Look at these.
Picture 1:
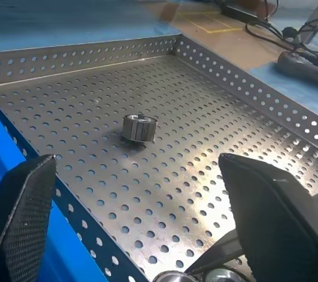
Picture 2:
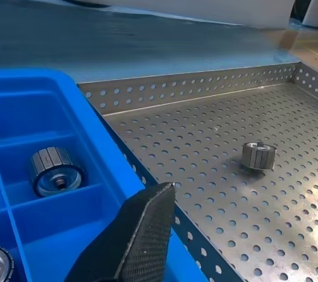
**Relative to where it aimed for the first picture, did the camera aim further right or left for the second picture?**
left

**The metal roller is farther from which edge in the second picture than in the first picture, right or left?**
left

